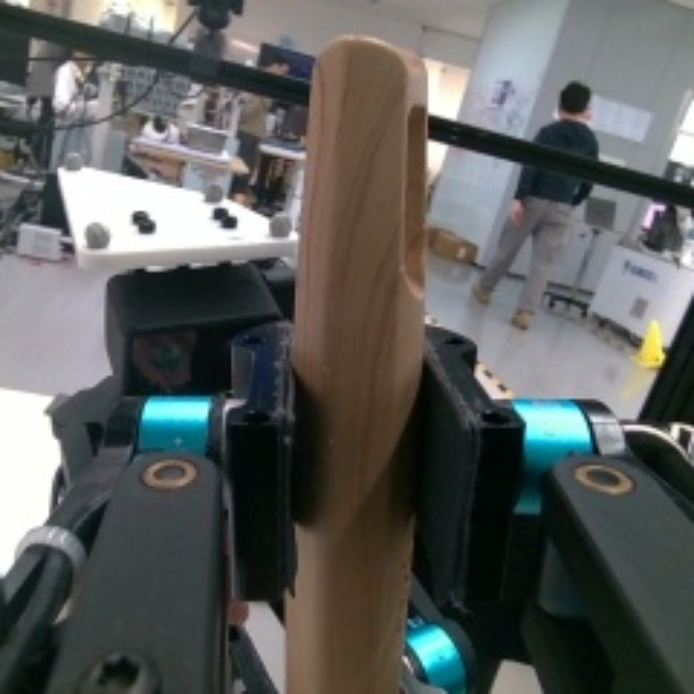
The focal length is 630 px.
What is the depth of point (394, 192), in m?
0.081
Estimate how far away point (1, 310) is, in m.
2.365
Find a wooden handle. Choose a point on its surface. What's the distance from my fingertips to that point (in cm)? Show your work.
Where the fingertips would meet: at (339, 388), depth ≈ 11.4 cm
Wooden handle: at (357, 354), depth ≈ 8.4 cm
Ahead = object depth - fingertip depth = 8.4 - 11.4 = -3.0 cm
Right of the fingertips ≈ 0.0 cm
Down from the fingertips ≈ -0.6 cm
Total distance = sqrt(ahead^2 + right^2 + down^2) = sqrt((-3.0)^2 + 0.0^2 + (-0.6)^2) = 3.1 cm
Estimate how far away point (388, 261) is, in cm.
8.2
